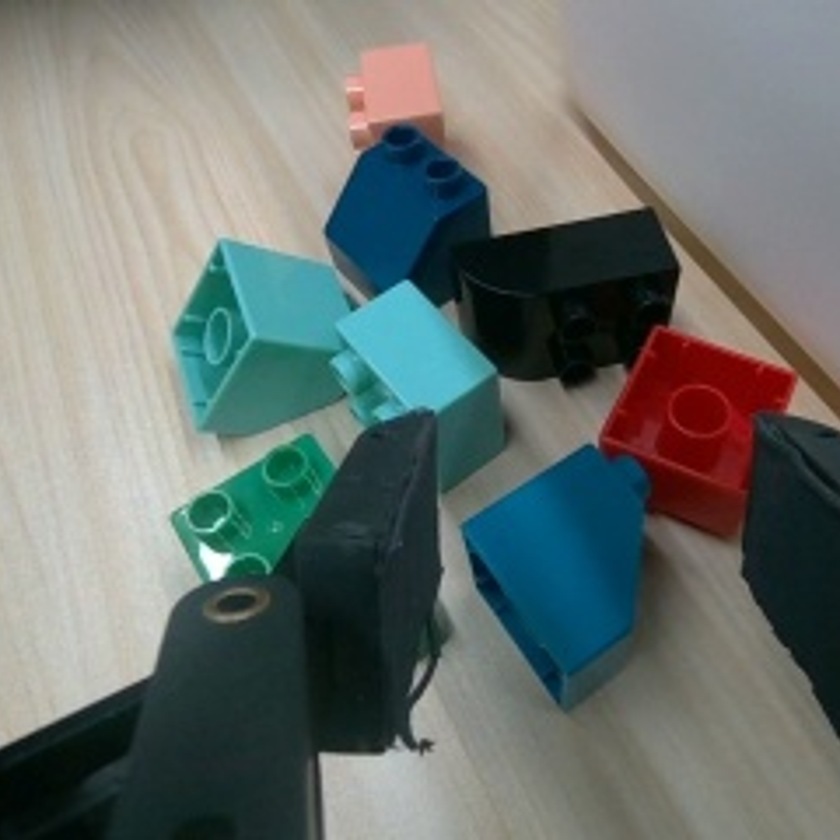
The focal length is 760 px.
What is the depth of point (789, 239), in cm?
15.6
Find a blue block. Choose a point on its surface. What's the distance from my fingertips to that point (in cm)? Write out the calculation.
Where the fingertips would meet: at (587, 463), depth: about 11.2 cm
Blue block: at (558, 533), depth: about 12.9 cm
Ahead = object depth - fingertip depth = 12.9 - 11.2 = 1.7 cm
Right of the fingertips: about -0.4 cm
Down from the fingertips: about 1.3 cm
Distance = sqrt(ahead^2 + right^2 + down^2) = sqrt(1.7^2 + (-0.4)^2 + 1.3^2) = 2.2 cm
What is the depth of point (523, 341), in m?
0.171
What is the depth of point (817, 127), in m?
0.134
